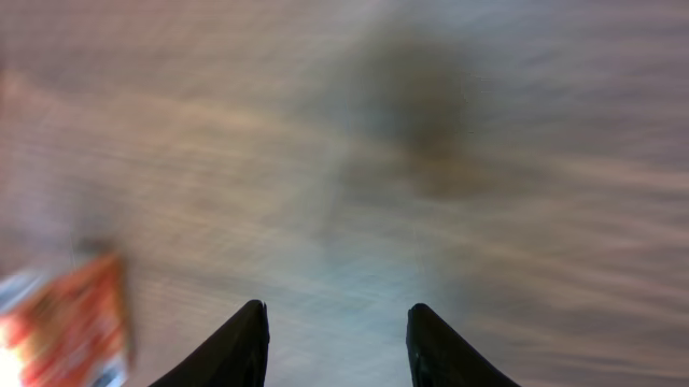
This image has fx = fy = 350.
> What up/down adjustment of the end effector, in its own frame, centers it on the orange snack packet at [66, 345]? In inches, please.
Down 1.8 inches.
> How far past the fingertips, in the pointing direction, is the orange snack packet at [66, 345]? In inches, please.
1.2 inches.
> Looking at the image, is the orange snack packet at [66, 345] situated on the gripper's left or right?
Left.
